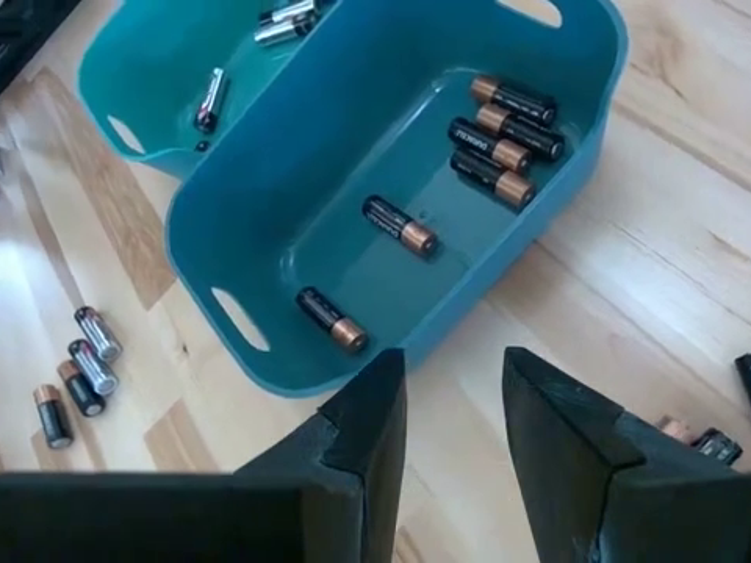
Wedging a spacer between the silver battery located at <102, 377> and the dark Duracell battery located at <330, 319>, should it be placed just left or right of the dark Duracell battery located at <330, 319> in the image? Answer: left
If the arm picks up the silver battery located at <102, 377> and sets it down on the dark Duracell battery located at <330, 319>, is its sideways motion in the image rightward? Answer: yes
